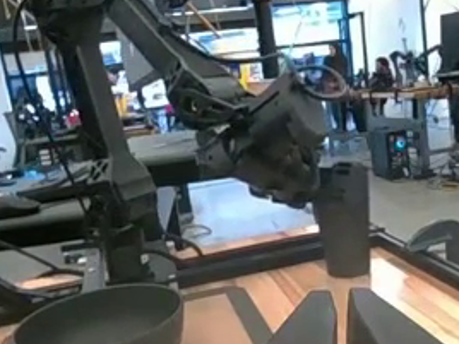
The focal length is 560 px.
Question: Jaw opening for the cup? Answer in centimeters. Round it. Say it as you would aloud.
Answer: Six centimetres.

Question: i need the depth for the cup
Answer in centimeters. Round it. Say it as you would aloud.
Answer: Sixty-six centimetres.

